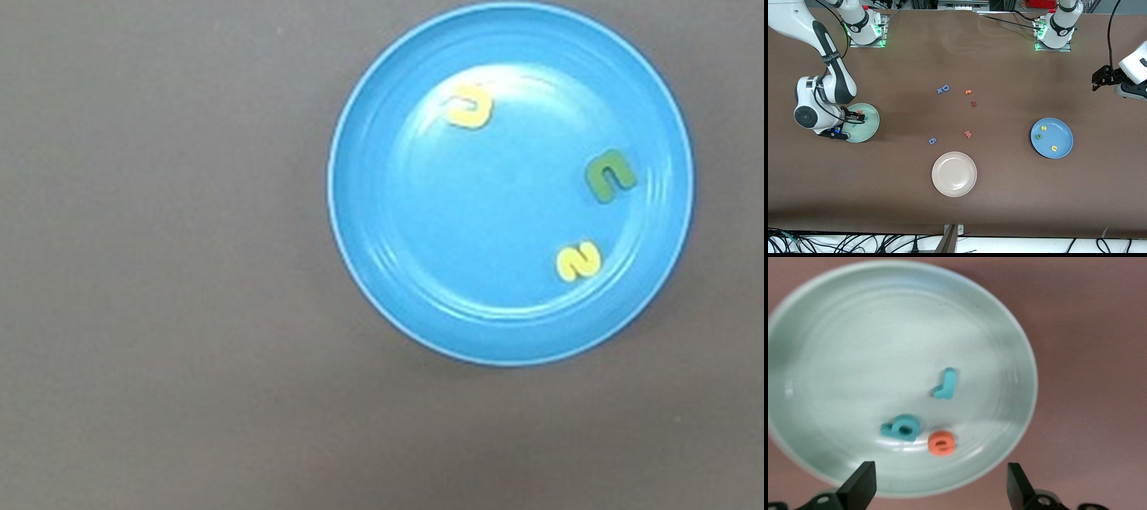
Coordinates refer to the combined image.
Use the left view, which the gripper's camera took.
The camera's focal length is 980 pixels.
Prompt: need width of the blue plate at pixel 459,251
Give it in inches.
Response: 7.8 in

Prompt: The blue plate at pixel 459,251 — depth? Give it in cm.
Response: 55.5 cm

